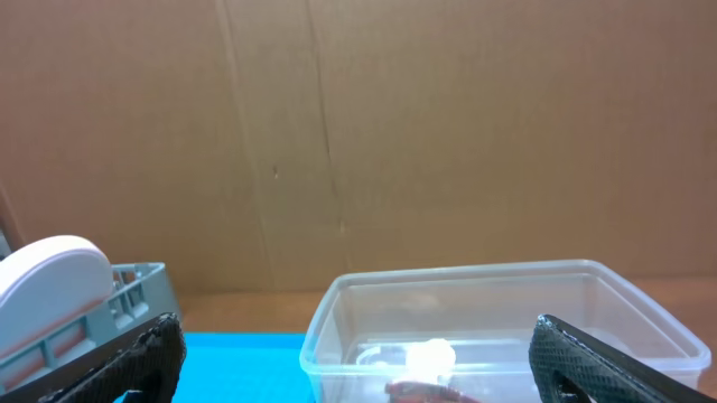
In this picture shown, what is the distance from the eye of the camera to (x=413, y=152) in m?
0.593

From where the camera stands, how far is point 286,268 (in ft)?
2.244

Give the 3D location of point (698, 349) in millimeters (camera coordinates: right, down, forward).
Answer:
(248, 108, 261)

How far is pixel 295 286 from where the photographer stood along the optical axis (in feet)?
2.264

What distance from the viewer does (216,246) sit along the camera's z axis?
0.700 meters

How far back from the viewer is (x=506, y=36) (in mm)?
530

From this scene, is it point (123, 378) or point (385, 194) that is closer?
point (123, 378)

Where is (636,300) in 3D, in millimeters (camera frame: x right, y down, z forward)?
(264, 95, 338)

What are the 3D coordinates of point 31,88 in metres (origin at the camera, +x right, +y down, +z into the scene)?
(-0.619, -0.213, 0.690)

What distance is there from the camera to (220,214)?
68.2 cm

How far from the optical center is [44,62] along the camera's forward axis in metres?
0.671

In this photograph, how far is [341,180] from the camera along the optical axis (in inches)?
24.61

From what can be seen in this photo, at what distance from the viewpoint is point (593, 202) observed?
564 mm

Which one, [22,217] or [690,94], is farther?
[22,217]

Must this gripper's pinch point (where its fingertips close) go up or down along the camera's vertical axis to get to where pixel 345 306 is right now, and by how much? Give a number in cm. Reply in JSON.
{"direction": "down", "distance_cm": 9.9}

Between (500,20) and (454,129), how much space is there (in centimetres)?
16.7

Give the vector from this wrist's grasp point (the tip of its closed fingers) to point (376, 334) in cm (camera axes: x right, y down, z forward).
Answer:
(2.9, 14.3, 38.7)

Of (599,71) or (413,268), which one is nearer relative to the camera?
(599,71)

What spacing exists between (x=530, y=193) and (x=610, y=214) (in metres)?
0.125

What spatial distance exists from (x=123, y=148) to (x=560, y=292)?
2.492 ft

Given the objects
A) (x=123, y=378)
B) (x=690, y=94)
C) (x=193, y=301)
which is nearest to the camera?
(x=123, y=378)

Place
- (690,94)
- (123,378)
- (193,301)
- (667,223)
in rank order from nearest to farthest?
(123,378) → (690,94) → (667,223) → (193,301)

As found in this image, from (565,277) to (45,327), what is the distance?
61.3 centimetres

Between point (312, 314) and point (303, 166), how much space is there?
0.250m

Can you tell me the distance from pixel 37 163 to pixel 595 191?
40.66 inches

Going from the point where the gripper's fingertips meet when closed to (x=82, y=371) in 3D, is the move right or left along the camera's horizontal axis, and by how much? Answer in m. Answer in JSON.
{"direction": "left", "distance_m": 0.048}

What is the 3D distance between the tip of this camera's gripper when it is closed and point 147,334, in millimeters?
49
